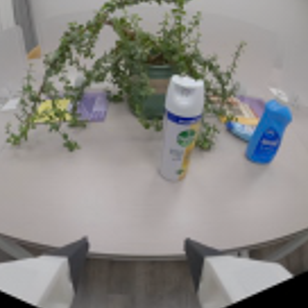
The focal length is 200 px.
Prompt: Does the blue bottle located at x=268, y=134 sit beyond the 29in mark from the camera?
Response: no

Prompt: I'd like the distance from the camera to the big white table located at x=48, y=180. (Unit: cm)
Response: The depth is 39.2cm.

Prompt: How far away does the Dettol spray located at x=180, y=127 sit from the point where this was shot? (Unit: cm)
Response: Roughly 32.1cm from the viewpoint.

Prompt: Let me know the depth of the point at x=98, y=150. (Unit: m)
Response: The point at x=98, y=150 sits about 0.470m away.

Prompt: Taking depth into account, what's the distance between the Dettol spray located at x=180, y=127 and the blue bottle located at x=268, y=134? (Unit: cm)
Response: I get 24.3cm.

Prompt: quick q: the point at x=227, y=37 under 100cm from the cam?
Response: yes

